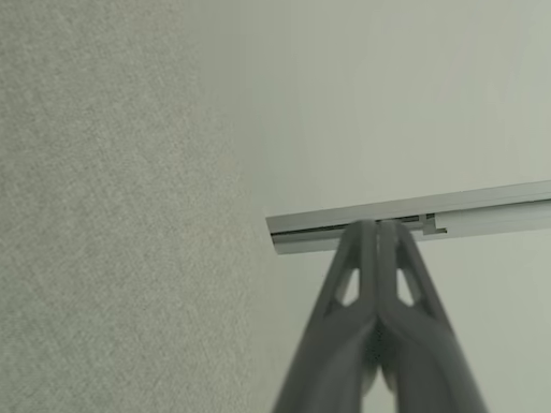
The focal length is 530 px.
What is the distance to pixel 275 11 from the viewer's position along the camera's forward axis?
666 mm

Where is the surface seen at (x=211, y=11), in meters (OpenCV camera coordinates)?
(-0.078, -0.245, 0.684)

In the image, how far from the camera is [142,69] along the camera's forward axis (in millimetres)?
297

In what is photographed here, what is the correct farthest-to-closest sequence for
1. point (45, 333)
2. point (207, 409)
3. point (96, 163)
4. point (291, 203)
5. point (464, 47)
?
1. point (291, 203)
2. point (464, 47)
3. point (207, 409)
4. point (96, 163)
5. point (45, 333)

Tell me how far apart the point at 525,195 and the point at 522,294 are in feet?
0.543

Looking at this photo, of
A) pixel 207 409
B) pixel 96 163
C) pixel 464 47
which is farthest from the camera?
pixel 464 47

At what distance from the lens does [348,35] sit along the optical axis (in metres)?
0.652

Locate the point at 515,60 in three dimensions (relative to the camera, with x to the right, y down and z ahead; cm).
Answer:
(29.4, -18.3, 60.6)

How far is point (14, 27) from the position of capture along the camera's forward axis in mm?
219

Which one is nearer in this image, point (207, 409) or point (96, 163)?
point (96, 163)

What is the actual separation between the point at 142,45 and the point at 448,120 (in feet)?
1.525

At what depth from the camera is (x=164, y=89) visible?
0.317 metres

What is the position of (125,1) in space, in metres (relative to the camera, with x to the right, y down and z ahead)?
(-0.077, -0.107, 0.294)

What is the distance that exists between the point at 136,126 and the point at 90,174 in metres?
0.047

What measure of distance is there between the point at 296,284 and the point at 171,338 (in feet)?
1.826

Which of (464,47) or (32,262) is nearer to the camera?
(32,262)

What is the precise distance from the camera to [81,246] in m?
0.234

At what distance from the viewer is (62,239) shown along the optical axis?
22.6 cm

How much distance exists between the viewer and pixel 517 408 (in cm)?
83.0

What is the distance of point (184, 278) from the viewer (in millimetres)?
301

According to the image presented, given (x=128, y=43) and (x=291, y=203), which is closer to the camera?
(x=128, y=43)

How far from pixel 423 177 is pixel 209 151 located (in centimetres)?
42.4

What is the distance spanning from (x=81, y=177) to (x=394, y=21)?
49.9 centimetres
